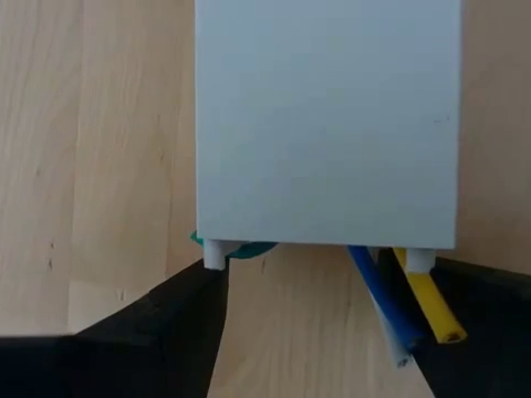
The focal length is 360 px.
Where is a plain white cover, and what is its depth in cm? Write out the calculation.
Location: (329, 73)
Edge pixels: (196, 124), (458, 124)
Span in pixels = 458 − 196 = 262 px
Physical span ≈ 5.1 cm
Distance from the camera = focal length × physical span / span in pixels = 360 × 5.1 / 262 = 7.0 cm
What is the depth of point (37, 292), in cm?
14.9
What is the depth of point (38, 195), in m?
0.147
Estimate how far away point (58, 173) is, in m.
0.144
